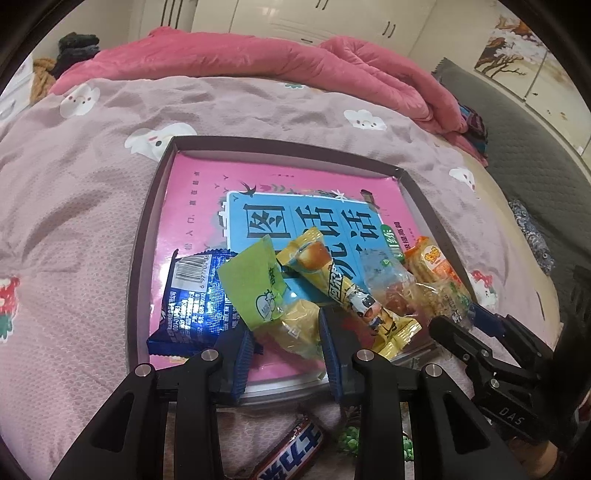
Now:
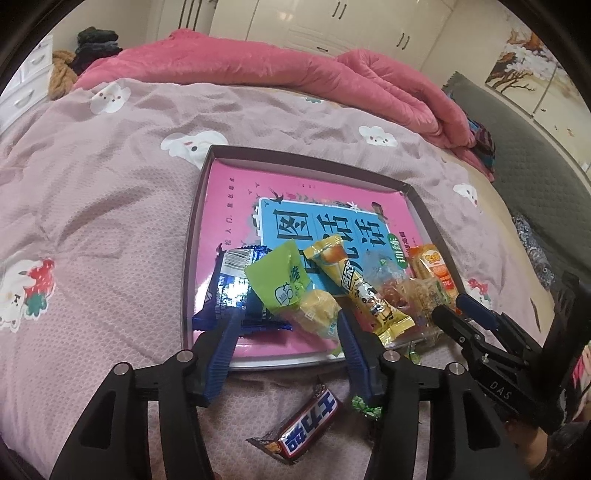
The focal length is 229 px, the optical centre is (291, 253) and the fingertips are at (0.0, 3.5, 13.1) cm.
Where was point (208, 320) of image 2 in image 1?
[165, 343]
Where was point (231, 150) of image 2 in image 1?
[196, 140]
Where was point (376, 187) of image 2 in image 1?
[365, 173]
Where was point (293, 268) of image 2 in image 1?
[269, 271]
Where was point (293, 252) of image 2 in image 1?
[270, 251]
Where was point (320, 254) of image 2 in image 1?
[297, 259]
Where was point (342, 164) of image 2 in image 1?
[326, 149]
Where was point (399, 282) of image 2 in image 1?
[405, 286]
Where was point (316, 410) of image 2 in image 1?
[298, 445]
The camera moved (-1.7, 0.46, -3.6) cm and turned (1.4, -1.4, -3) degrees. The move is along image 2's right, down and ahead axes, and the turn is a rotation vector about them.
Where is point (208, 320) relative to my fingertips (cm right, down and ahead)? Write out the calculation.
Same point in image 1: (165, 343)
Lens distortion: too large to triangulate
Estimated depth ≈ 14.8 cm
Right of the camera ≈ -5.8 cm
Down from the camera ≈ 4.7 cm
Offset = (right, down, depth) - fingertips = (-5.8, 4.7, 14.8) - (0.0, 3.5, 13.1) = (-5.8, 1.2, 1.7) cm
Between the fingers? no
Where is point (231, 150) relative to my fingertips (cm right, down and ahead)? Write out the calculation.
Same point in image 1: (196, 140)
Lens distortion: too large to triangulate
Estimated depth ≈ 23.7 cm
Right of the camera ≈ -6.9 cm
Down from the camera ≈ -11.8 cm
Offset = (right, down, depth) - fingertips = (-6.9, -11.8, 23.7) - (0.0, 3.5, 13.1) = (-6.9, -15.3, 10.6) cm
Between the fingers? no
